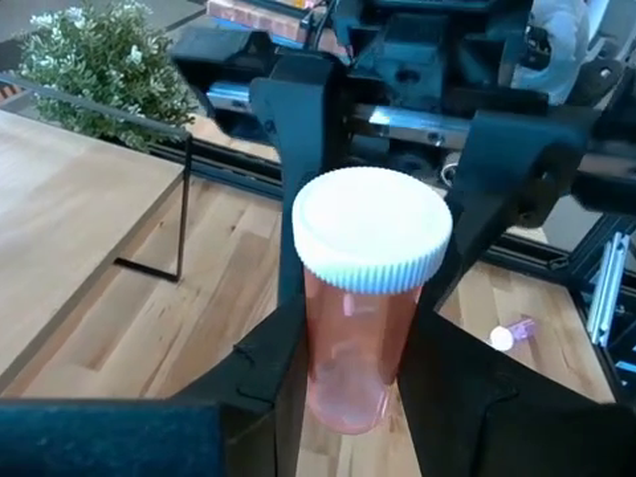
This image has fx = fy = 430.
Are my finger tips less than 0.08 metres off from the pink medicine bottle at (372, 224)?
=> Yes.
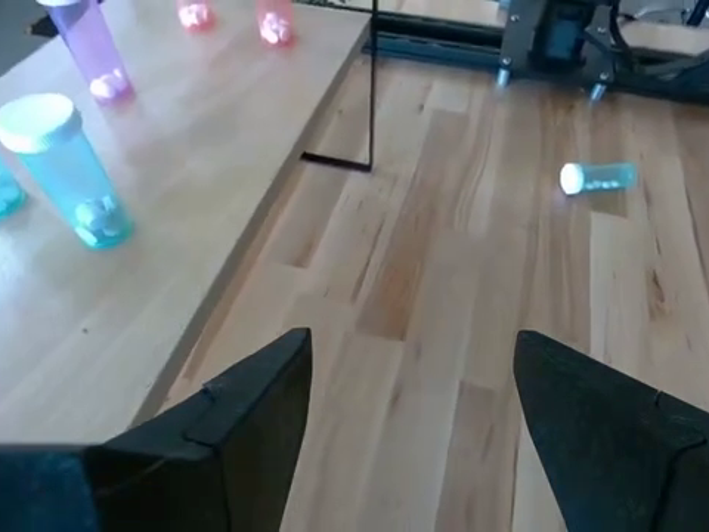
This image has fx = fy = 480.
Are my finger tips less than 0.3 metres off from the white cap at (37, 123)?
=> Yes.
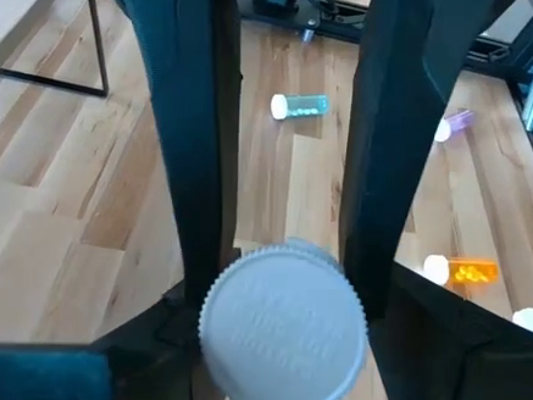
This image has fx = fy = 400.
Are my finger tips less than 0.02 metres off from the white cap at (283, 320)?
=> No.
